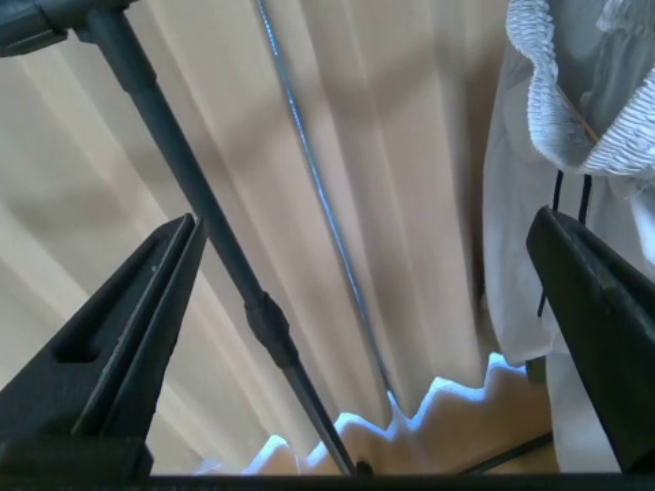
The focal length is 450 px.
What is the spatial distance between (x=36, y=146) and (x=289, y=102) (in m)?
0.301

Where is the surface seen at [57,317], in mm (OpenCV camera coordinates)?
(-431, 115, 708)

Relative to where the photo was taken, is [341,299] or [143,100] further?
[341,299]

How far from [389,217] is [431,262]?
0.462 ft

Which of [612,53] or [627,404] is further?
[612,53]

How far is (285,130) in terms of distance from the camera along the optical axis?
56.6cm

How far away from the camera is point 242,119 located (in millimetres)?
553

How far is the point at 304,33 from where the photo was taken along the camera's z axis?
49.1 centimetres

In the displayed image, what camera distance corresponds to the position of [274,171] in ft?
2.003

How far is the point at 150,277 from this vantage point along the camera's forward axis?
124 mm

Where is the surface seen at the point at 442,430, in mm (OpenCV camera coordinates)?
(288, 461, 1089)

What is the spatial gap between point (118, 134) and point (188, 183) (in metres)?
0.274

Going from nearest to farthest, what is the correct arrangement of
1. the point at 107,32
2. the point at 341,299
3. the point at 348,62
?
1. the point at 107,32
2. the point at 348,62
3. the point at 341,299

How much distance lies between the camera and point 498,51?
1.837 feet

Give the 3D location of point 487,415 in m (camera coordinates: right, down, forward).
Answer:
(0.399, 0.423, 1.086)

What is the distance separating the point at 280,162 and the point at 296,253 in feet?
0.581

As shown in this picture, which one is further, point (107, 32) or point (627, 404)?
point (107, 32)

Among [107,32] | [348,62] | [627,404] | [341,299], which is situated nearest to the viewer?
[627,404]

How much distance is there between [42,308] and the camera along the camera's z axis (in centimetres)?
68.7

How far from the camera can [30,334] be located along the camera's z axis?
72.1 centimetres

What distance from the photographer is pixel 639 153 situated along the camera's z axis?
0.780 feet

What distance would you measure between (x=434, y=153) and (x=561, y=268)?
532 mm

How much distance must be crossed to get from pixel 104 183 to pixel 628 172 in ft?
1.858
